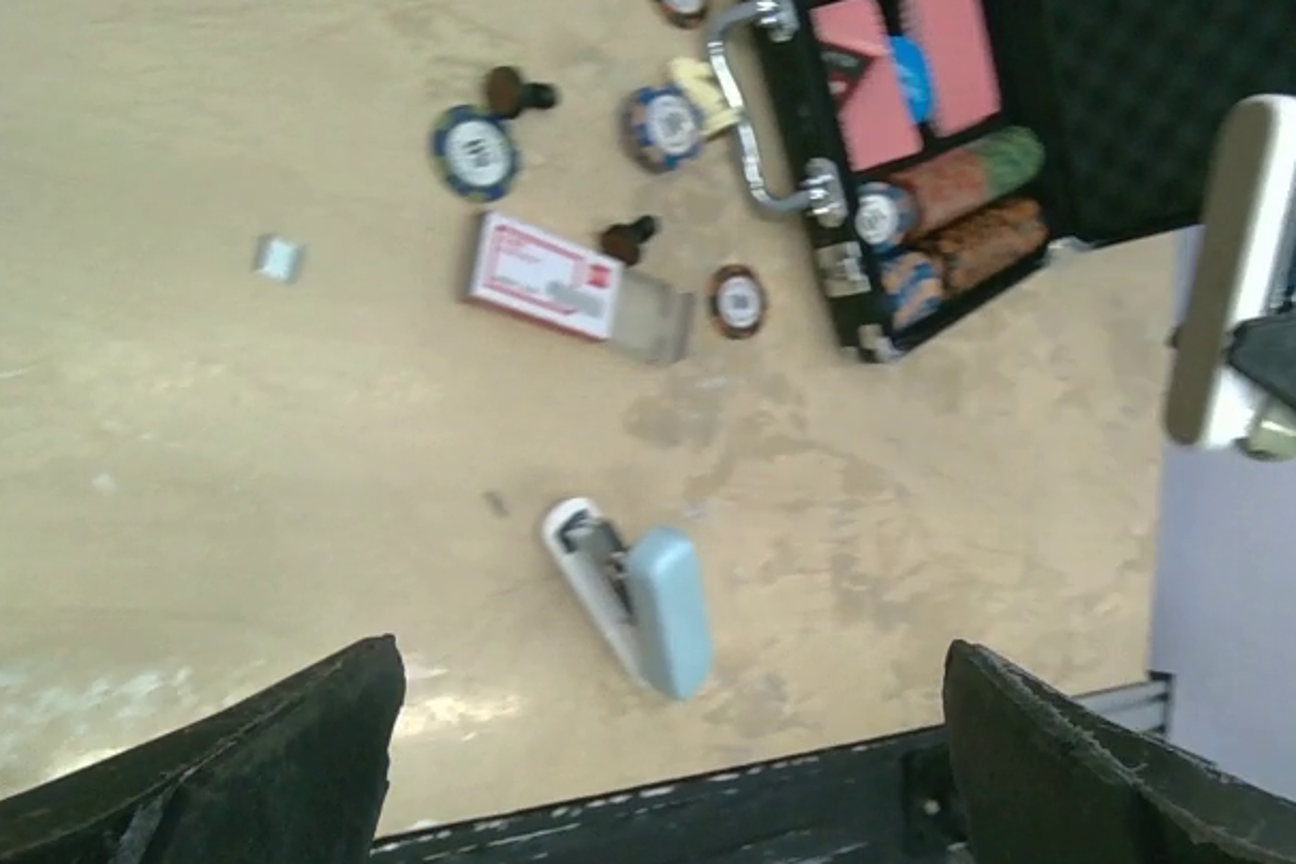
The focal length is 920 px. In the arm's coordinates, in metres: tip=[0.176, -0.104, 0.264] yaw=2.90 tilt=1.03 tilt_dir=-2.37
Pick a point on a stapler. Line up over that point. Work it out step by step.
Stapler: pixel (636, 584)
Spot straight below the gripper: (240, 555)
Offset right in the picture ~ 0.133 m
Offset up in the picture ~ -0.014 m
Picture right, in the arm's axes = (cos(yaw), sin(yaw)) = (cos(2.90), sin(2.90)) = (-0.971, 0.239)
Picture up, in the arm's axes = (-sin(yaw), cos(yaw)) = (-0.239, -0.971)
Move = offset right * picture right + offset up * picture up = 0.133 * (-0.971, 0.239) + (-0.014) * (-0.239, -0.971) = (-0.126, 0.045) m
New position = tip + move = (0.176, -0.104) + (-0.126, 0.045) = (0.050, -0.059) m
Distance to move = sqrt((-0.126)**2 + 0.045**2) = 0.134 m
Lined up before the move (within 0.02 m)? 0.134 >= 0.02, so no
